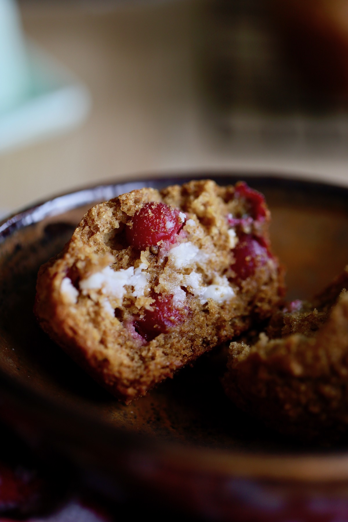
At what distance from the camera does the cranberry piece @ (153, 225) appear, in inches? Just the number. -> 8
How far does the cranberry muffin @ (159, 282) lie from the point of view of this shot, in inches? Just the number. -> 8
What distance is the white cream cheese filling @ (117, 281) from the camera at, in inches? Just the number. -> 8
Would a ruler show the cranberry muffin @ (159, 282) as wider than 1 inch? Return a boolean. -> true
